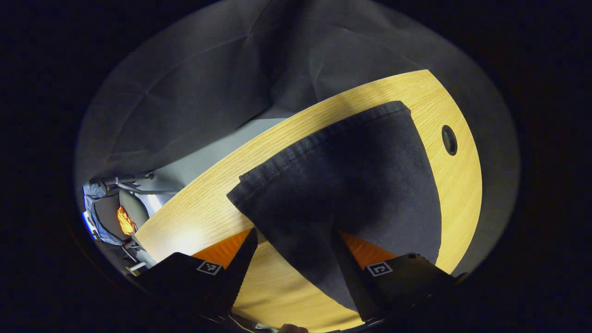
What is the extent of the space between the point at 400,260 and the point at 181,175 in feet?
4.381

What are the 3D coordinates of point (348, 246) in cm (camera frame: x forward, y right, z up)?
(10.0, 4.4, -7.2)

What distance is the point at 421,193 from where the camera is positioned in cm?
13.2

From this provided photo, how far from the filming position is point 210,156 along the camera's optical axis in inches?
35.96

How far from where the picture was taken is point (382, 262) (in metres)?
0.067

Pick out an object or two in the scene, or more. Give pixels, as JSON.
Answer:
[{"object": "hemmed cuffs", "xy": [323, 138]}]

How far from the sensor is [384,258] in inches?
2.89

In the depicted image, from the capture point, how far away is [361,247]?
9.7 cm

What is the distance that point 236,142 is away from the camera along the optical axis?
0.876m

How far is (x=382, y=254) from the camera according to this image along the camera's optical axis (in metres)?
0.081

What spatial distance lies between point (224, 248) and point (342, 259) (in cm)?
9.7

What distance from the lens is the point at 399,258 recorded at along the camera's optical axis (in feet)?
0.210

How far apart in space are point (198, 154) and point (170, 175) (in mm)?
398

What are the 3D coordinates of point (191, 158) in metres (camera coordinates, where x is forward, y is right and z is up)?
(0.910, -0.775, 0.091)
